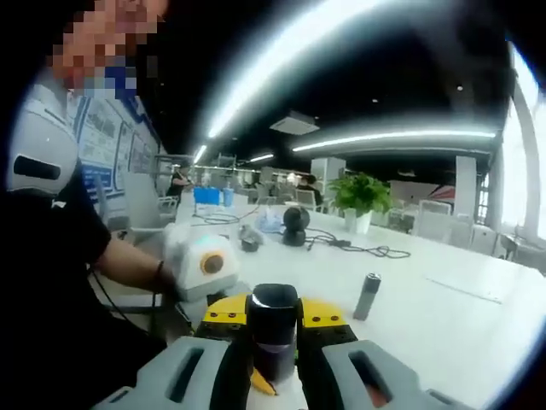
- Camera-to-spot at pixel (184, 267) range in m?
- approximately 0.173 m
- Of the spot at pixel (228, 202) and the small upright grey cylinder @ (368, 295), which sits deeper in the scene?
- the spot at pixel (228, 202)
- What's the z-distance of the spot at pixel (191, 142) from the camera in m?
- approximately 4.826 m
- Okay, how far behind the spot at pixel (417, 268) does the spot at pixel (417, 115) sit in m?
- approximately 1.873 m
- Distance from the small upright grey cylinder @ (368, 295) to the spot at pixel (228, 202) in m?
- approximately 1.298 m
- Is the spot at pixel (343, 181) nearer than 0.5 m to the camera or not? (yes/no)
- no
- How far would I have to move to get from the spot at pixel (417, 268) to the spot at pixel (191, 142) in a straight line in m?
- approximately 5.922 m
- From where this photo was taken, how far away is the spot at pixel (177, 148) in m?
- approximately 4.623 m
